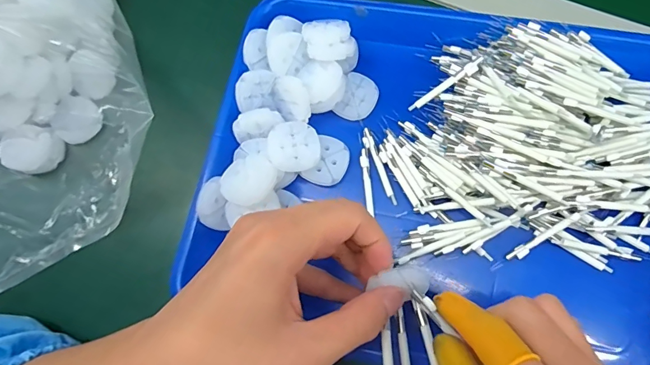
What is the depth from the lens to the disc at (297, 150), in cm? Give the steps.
Opposite edges: (266, 148), (321, 148)
Actual size across the view: about 3.7 cm
Size in pixels = 321 - 266 = 55 px
Focal length: about 410 px
Distance from the camera = focal length * actual size / size in pixels = 410 * 3.7 / 55 = 27.6 cm
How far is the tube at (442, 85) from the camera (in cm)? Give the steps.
Opposite edges: (408, 109), (483, 60)
Actual size across the view: about 6.1 cm
Size in pixels = sqrt((483 - 408)^2 + (109 - 60)^2) = 90 px
Distance from the camera = focal length * actual size / size in pixels = 410 * 6.1 / 90 = 27.8 cm
